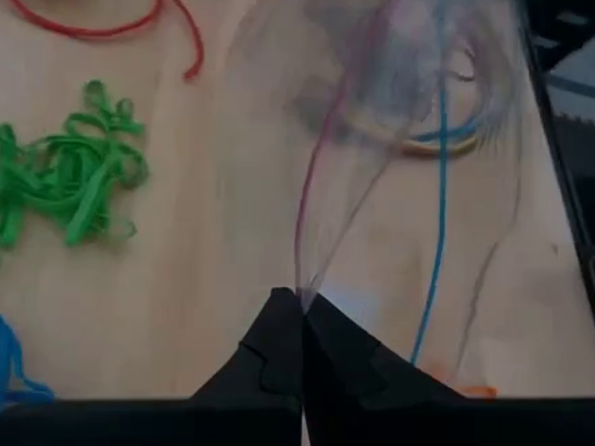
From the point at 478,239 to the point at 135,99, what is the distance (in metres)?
0.290

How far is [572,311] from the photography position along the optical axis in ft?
1.221

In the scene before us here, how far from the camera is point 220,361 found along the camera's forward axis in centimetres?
25.6

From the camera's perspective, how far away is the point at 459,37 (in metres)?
0.478

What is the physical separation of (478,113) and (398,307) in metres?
0.228

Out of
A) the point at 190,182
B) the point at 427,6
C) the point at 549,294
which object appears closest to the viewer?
the point at 190,182

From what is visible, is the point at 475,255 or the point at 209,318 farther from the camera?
the point at 475,255

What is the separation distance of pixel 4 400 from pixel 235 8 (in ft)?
1.125

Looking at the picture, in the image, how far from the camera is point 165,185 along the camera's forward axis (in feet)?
0.952

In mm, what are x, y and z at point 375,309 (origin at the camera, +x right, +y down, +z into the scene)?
(54, 60, 308)

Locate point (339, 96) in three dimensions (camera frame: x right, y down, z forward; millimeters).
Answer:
(35, -109, 381)

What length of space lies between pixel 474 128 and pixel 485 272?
0.146 meters

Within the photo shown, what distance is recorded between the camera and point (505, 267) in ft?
1.203

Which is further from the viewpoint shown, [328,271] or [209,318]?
[328,271]

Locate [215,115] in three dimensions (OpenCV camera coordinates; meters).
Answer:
(-0.063, -0.082, 0.328)

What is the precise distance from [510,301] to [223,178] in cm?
24.2

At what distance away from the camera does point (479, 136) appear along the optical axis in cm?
42.2

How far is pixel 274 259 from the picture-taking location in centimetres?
29.6

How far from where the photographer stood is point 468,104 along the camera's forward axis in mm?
437

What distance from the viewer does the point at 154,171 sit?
0.292m

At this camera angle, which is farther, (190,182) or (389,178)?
(389,178)

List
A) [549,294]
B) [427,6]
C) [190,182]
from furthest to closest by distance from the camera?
[427,6], [549,294], [190,182]
